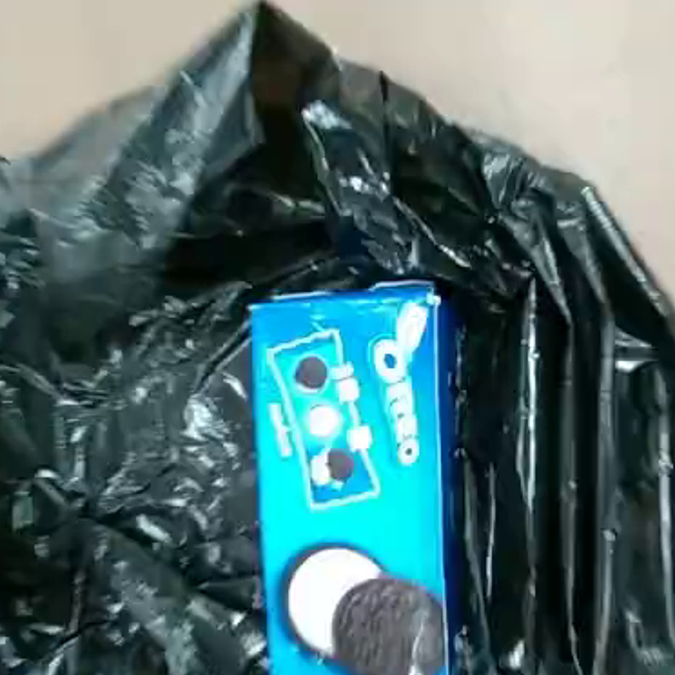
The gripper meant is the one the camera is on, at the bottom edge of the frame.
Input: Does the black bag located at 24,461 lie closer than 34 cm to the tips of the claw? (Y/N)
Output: Y
